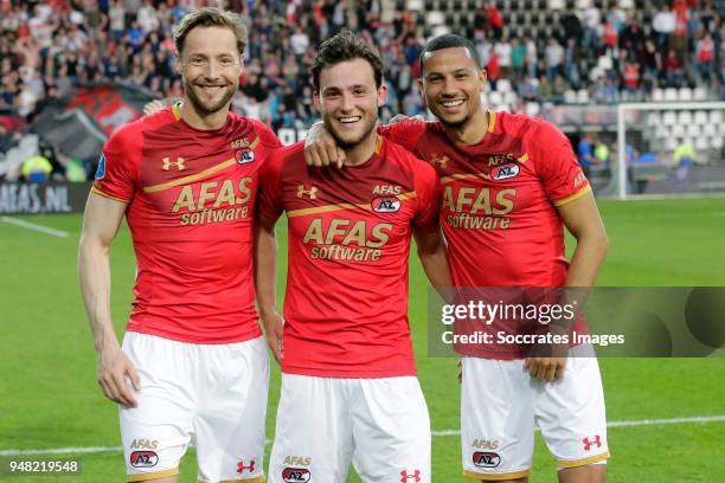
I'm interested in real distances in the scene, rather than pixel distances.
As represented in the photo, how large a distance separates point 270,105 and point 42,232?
7093 mm

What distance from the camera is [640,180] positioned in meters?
25.4

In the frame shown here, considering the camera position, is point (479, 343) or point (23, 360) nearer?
point (479, 343)

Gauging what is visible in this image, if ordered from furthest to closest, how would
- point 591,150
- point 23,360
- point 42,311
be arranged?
point 591,150 > point 42,311 > point 23,360

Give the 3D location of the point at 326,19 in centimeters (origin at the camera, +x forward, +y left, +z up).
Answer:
(2909, 83, 510)

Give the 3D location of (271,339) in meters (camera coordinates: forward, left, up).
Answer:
(5.12, 0.37, -0.40)

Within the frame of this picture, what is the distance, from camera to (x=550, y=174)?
5008 mm

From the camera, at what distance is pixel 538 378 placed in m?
4.98

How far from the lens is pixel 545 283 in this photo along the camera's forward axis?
510 centimetres

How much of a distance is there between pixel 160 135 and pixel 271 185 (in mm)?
487

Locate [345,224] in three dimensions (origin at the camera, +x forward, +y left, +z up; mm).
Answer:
(4562, 62, 62)

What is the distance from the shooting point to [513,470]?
16.6ft

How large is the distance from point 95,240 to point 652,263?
11287 mm

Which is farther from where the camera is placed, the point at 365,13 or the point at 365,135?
the point at 365,13

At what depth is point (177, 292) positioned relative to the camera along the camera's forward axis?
15.9ft

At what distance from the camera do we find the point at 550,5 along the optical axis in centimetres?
3216

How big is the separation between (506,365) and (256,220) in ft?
3.76

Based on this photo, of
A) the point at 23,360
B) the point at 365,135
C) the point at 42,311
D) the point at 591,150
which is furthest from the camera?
the point at 591,150

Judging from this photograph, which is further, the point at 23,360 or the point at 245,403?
the point at 23,360

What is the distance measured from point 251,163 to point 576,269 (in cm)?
133

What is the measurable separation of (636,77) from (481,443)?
25.5m

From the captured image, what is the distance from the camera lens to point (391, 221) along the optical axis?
4609mm

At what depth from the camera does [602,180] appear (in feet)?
82.7
